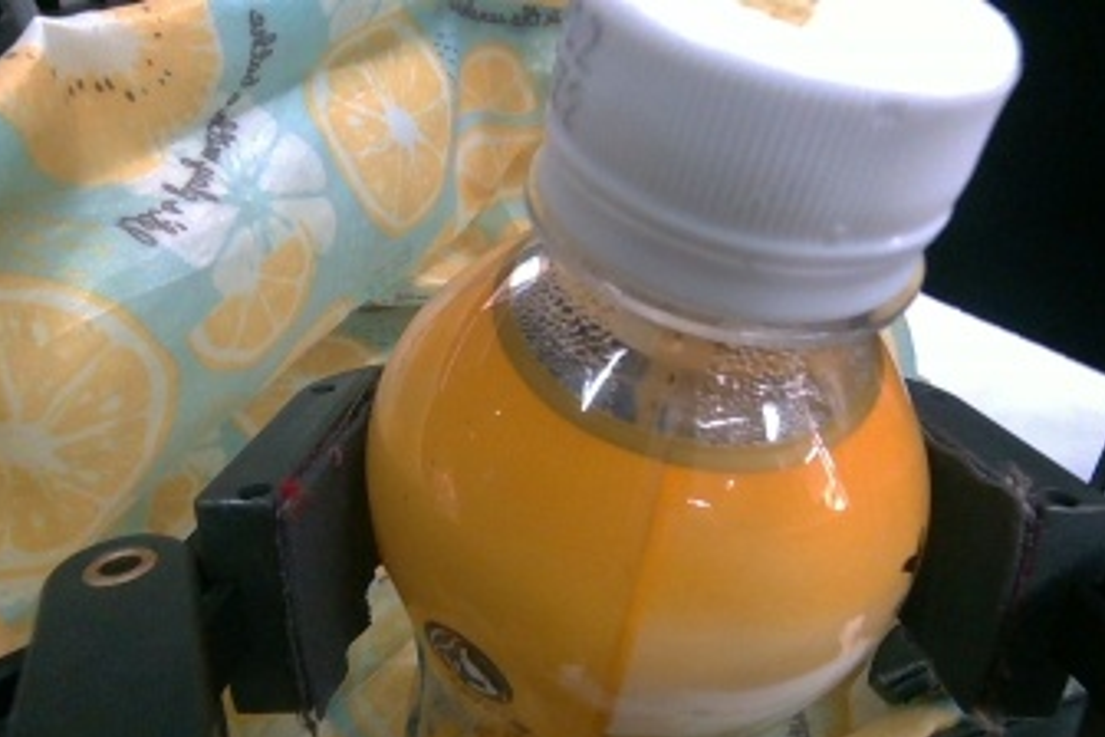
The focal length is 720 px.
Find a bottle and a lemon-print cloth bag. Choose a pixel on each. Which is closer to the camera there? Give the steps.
Bottle: pixel (652, 485), depth ≈ 6.6 cm
Lemon-print cloth bag: pixel (182, 208), depth ≈ 12.3 cm
Compare the depths: 6.6 < 12.3
Closer to the camera: bottle
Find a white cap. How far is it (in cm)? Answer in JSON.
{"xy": [764, 146], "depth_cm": 5.1}
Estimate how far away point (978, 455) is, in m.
0.077
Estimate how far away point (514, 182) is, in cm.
22.5
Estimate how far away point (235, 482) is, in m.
0.072
